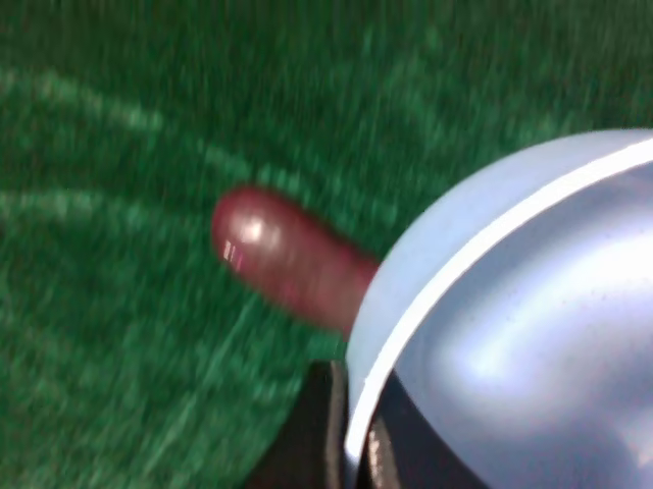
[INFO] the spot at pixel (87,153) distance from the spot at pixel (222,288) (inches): 3.5
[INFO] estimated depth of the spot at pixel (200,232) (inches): 11.9
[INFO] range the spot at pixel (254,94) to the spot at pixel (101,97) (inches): 2.7
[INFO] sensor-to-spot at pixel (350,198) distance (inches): 12.0
